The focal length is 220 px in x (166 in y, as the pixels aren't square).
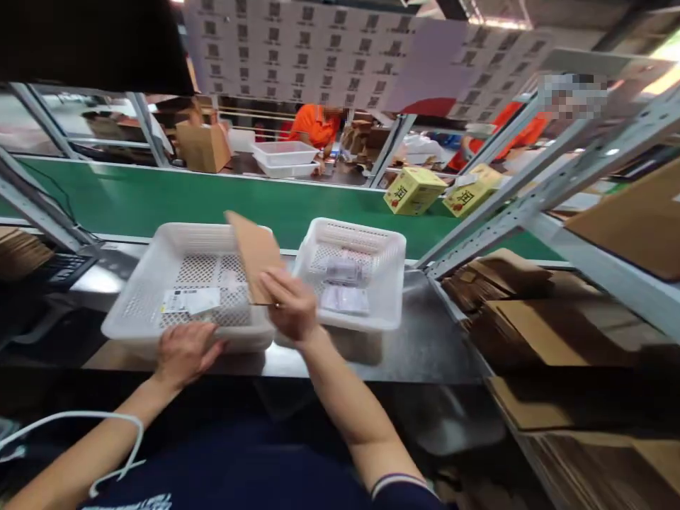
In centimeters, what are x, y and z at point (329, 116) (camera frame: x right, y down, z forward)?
(-9.0, -142.1, 174.0)

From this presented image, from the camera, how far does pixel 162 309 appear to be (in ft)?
1.516

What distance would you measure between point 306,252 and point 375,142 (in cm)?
181.6

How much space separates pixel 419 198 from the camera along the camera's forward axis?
1.351 metres

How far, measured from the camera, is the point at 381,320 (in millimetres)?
691

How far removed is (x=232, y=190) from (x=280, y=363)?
160.6 cm

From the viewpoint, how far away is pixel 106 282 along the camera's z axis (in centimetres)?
67.7

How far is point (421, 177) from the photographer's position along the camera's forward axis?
1339 mm

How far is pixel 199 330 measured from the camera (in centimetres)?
33.7

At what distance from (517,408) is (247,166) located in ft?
10.625

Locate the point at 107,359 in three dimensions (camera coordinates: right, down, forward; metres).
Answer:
(-0.610, 0.369, 0.472)

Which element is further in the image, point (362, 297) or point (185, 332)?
point (362, 297)

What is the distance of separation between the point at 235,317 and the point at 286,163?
137.3cm

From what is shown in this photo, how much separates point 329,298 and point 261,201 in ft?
4.714

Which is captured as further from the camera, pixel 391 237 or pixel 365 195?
pixel 365 195

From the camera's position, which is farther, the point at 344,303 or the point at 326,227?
the point at 326,227

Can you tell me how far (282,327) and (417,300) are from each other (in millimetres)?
780

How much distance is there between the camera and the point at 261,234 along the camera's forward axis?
376mm

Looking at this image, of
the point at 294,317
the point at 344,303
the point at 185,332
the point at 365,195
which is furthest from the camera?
the point at 365,195

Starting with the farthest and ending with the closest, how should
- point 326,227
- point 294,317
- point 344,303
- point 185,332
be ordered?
point 326,227 → point 344,303 → point 185,332 → point 294,317

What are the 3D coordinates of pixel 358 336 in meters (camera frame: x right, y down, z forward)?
(0.057, 0.371, 0.811)

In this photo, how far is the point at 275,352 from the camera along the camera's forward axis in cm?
64.0

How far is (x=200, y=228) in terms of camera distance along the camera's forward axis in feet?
2.005
